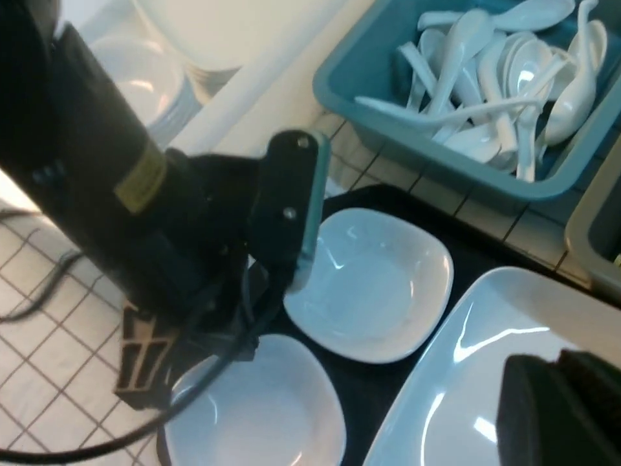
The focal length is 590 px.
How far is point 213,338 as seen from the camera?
31.8 centimetres

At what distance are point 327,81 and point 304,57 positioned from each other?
0.093 ft

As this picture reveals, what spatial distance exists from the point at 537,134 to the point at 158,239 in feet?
1.22

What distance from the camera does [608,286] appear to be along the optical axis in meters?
0.41

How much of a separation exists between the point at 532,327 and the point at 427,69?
0.25m

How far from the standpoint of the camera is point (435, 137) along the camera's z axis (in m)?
0.52

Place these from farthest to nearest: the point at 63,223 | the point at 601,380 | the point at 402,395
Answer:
the point at 402,395 > the point at 63,223 > the point at 601,380

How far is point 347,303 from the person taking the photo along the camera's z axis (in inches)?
18.93

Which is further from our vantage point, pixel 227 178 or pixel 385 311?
pixel 385 311

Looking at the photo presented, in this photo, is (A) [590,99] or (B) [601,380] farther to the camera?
(A) [590,99]

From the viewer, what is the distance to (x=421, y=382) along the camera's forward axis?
0.44m

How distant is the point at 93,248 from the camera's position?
27.5 cm

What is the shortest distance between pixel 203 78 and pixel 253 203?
318mm

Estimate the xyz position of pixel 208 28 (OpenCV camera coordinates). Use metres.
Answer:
(-0.103, -0.206, 0.603)

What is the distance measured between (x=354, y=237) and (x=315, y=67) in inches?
6.15

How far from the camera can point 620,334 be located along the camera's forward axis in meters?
0.43

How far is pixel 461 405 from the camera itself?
1.414 ft

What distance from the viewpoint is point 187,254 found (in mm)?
294

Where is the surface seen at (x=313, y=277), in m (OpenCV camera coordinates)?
(0.002, 0.038, 0.487)

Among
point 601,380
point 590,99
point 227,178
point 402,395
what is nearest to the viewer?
point 601,380

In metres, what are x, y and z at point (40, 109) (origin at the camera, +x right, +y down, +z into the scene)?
(-0.103, -0.047, 0.230)

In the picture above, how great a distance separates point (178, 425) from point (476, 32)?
1.379ft
